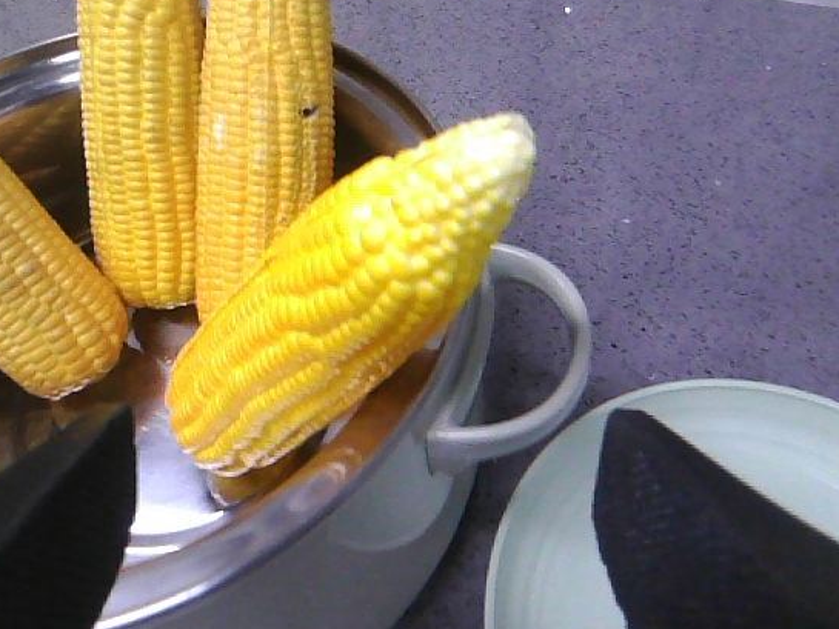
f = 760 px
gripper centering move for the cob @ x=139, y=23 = 0.082 meters left; 0.056 meters up
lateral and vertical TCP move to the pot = 0.020 meters left; 0.076 meters down
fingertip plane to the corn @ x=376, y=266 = 0.057 meters
